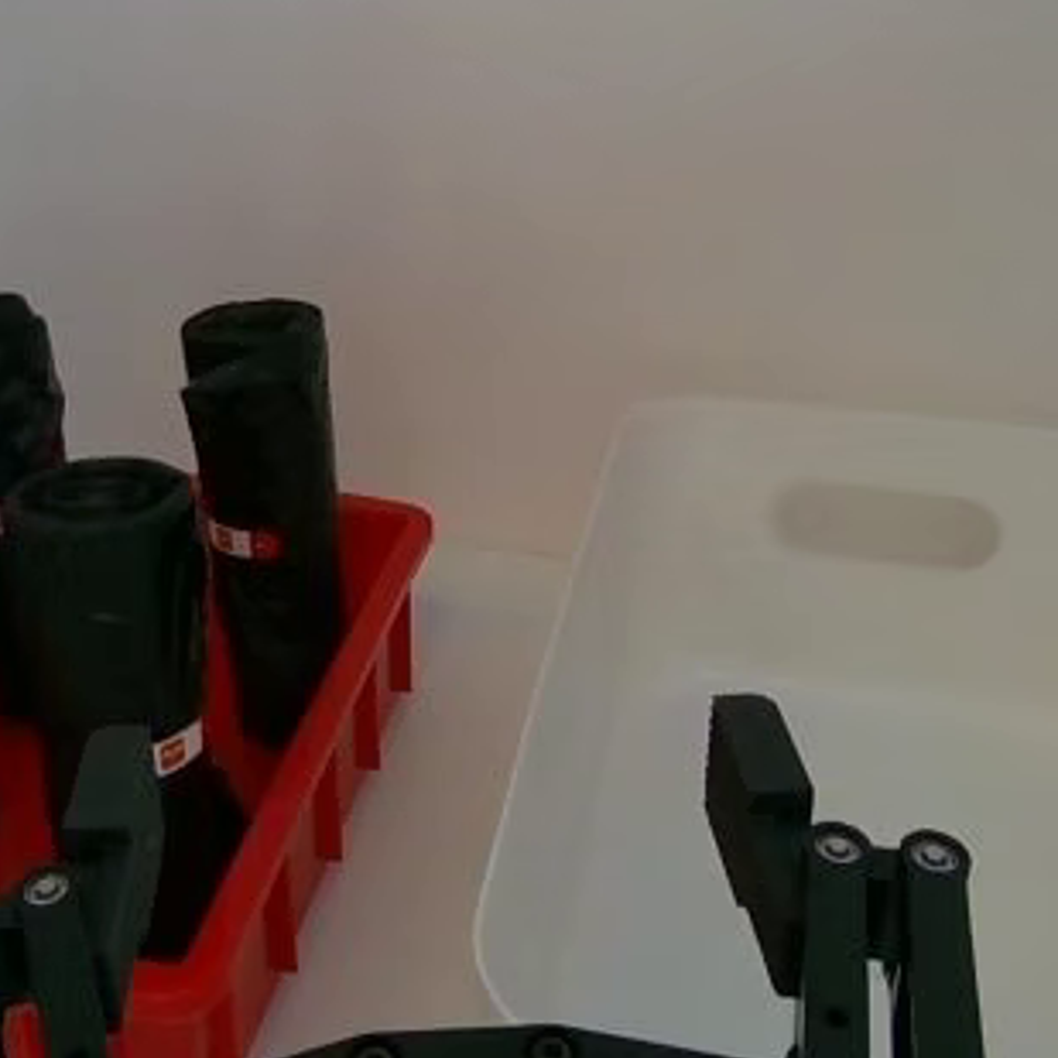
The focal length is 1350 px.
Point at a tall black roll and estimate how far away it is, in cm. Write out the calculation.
Pixel: (107, 546)
Edges: (40, 722), (199, 697)
Apparent size = √((199 - 40)² + (722 - 697)²) = 161 px
True size ≈ 4.1 cm
Distance from the camera = focal length × true size / apparent size = 1350 × 4.1 / 161 = 34.4 cm
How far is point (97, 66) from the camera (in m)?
0.589
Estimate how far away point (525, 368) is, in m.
0.584
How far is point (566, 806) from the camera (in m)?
0.393
